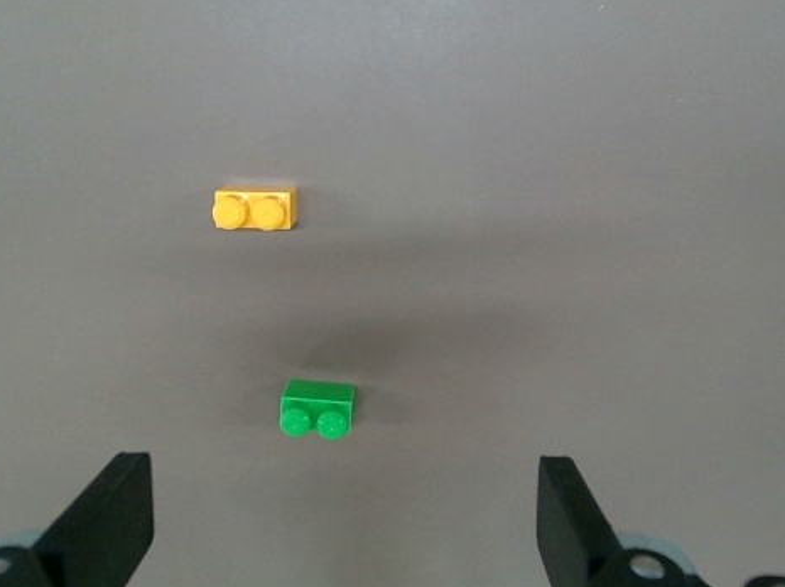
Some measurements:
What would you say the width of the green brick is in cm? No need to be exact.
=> 4 centimetres
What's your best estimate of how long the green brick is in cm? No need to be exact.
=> 6 centimetres
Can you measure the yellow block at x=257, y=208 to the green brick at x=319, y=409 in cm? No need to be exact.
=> 18 centimetres
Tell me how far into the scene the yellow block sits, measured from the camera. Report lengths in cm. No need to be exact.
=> 53 centimetres
